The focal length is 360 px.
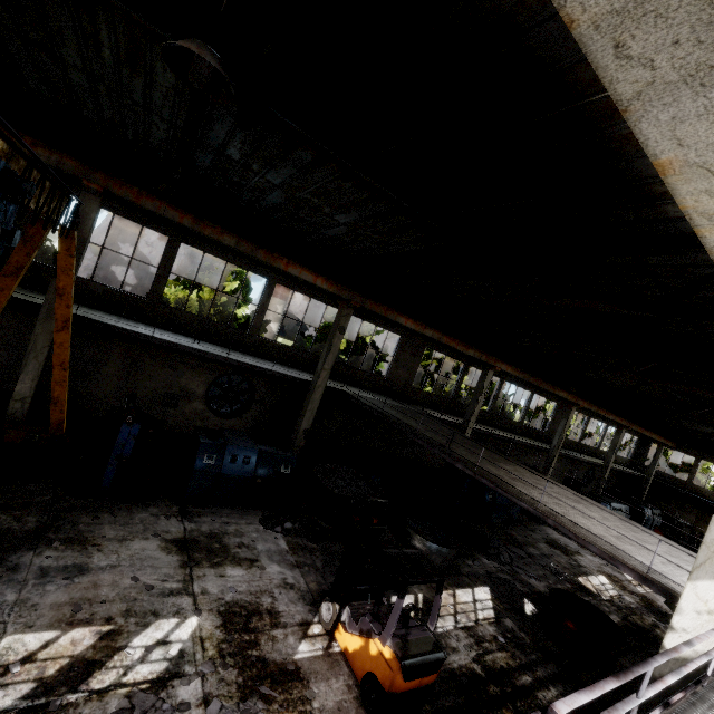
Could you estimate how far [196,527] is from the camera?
9664 mm

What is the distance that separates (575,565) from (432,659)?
14.4 m

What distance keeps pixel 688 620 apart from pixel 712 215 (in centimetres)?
525

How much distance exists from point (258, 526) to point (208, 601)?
3.29m

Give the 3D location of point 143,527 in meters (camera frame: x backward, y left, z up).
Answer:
(-8.92, 5.34, -4.25)

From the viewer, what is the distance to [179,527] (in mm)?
9406

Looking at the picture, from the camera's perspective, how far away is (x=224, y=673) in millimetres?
6152

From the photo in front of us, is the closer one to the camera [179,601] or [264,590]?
[179,601]

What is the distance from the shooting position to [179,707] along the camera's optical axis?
538 cm

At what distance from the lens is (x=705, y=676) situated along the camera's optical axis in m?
3.52

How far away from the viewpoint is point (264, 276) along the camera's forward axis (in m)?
15.9

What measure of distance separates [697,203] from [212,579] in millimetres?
10017

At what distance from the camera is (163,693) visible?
5520 millimetres

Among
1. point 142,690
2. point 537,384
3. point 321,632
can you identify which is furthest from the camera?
point 537,384

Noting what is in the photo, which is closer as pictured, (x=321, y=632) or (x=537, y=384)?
(x=321, y=632)

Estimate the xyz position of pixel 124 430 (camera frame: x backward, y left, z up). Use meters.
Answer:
(-9.36, 6.10, -1.92)

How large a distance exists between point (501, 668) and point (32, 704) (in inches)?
360

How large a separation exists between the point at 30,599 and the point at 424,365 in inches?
1112

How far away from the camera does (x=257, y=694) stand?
600cm

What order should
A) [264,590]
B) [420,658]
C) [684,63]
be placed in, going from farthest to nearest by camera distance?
[264,590] → [420,658] → [684,63]

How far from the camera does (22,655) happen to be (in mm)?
5340

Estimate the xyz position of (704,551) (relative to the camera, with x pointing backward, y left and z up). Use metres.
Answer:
(-4.73, -4.60, -2.58)

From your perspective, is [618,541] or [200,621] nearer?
[200,621]
